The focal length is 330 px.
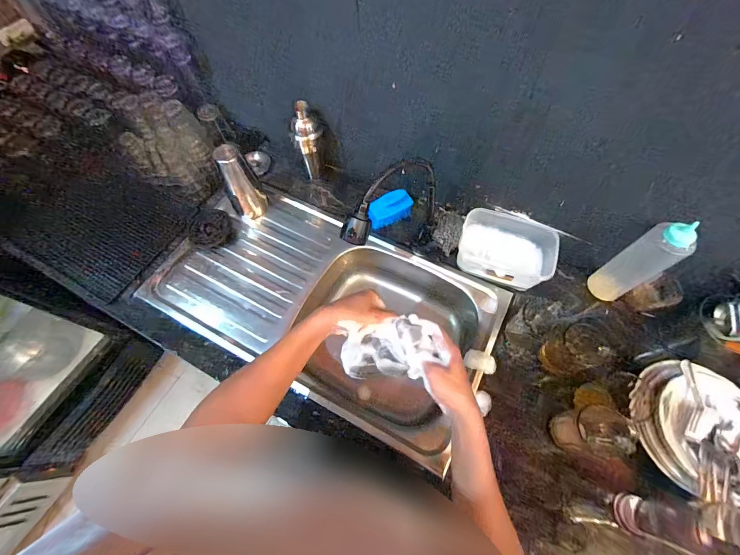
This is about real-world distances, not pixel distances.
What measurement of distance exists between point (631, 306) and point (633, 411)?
24.3cm

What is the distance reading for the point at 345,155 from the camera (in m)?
0.886

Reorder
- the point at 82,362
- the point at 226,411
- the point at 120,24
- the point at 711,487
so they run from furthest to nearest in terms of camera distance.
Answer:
the point at 82,362
the point at 120,24
the point at 711,487
the point at 226,411

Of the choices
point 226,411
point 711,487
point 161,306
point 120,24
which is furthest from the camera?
point 120,24

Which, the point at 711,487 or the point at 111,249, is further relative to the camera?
the point at 111,249

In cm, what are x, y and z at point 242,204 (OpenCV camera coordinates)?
(-31.7, -18.1, 81.4)

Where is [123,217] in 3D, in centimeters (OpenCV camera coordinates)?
(-62.0, -15.2, 82.3)

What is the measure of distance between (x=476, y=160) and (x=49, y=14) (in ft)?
3.748

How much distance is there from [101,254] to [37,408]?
771 mm

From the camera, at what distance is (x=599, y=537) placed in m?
0.541

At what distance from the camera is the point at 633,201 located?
610mm

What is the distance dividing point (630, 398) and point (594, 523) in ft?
0.721

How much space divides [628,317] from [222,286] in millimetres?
919

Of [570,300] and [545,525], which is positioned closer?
[545,525]

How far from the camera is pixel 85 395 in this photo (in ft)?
4.086

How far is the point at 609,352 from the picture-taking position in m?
0.607

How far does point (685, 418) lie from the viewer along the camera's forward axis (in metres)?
0.563

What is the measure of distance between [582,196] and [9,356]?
1.629 meters

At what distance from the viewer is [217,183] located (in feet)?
2.787

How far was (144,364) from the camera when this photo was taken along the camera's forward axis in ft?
4.618

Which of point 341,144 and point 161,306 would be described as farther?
point 341,144

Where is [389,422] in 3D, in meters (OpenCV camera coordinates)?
(0.039, 0.289, 0.653)

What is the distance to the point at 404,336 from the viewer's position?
469 millimetres
